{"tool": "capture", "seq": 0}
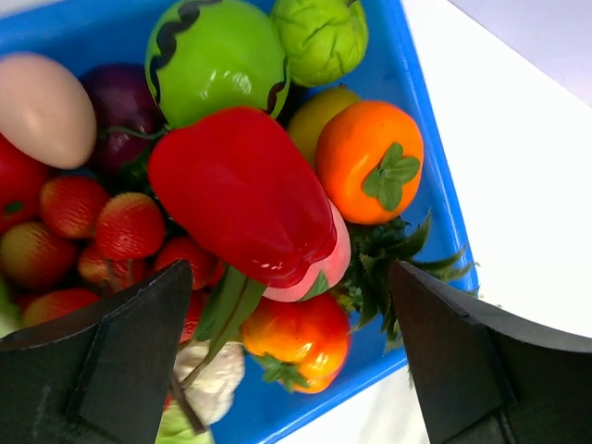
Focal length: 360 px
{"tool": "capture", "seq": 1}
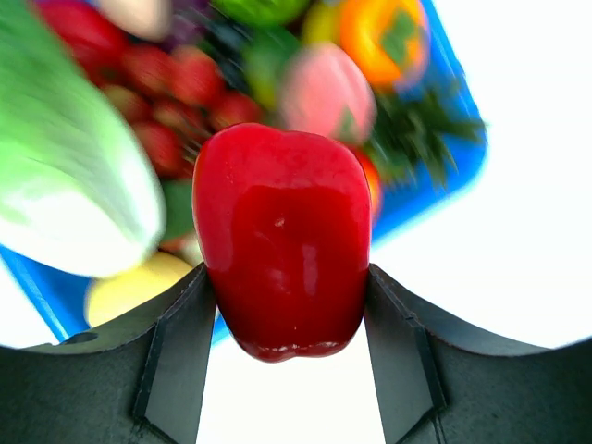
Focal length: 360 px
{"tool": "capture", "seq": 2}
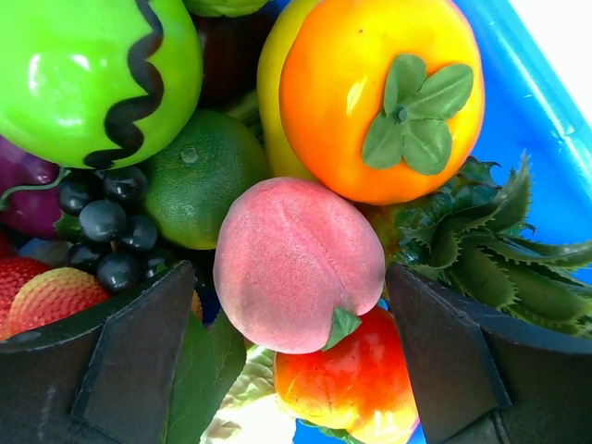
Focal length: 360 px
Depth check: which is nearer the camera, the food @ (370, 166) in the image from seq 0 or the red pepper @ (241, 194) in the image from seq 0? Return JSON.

{"value": "red pepper"}

